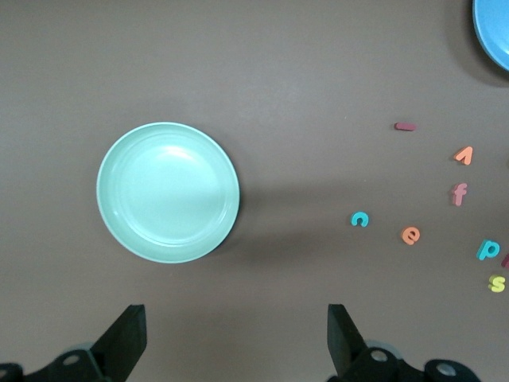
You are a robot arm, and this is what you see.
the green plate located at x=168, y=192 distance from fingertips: 310 millimeters.
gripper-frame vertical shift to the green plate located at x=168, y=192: Up: 41 millimeters.
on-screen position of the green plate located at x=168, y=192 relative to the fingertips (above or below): Above.
